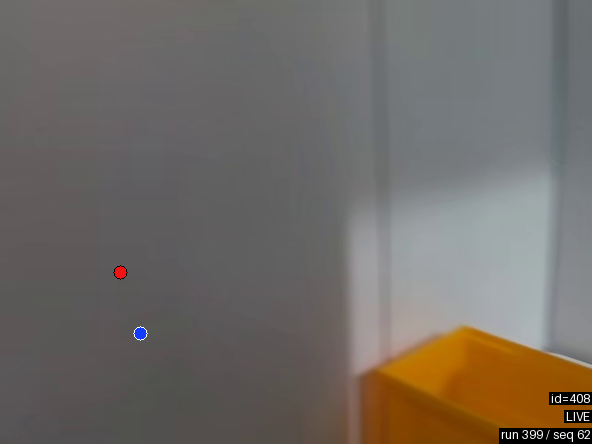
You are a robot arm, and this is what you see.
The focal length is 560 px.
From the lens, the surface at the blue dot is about 299 mm away.
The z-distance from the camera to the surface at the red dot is 286 mm.
